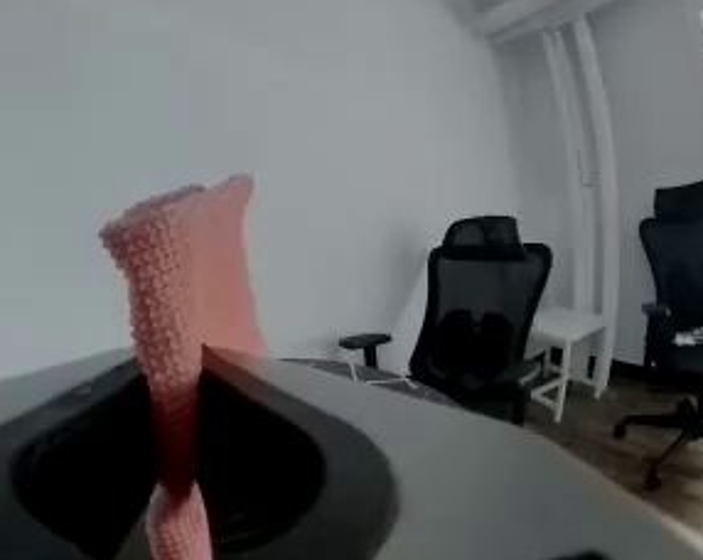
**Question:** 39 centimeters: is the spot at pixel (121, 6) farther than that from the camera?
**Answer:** yes

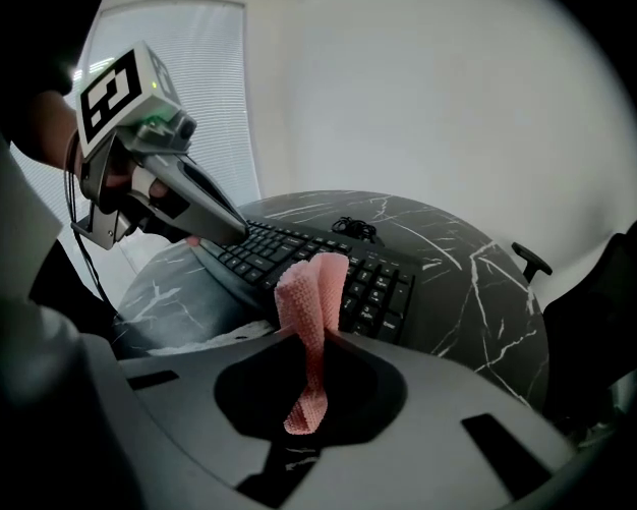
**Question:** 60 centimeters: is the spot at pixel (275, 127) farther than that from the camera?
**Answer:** yes

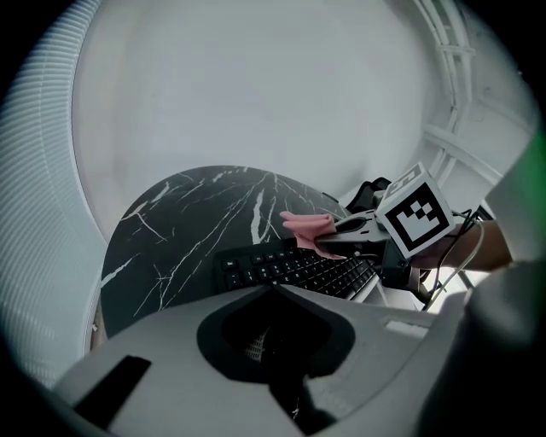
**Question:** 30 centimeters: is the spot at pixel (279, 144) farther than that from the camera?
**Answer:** yes

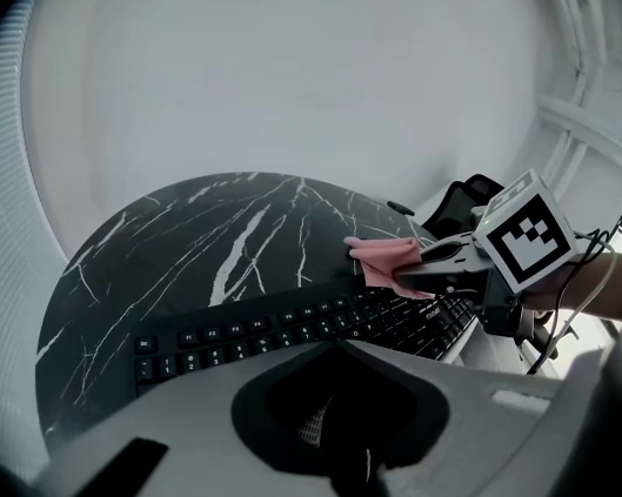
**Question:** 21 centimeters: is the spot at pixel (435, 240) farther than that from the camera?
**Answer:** yes

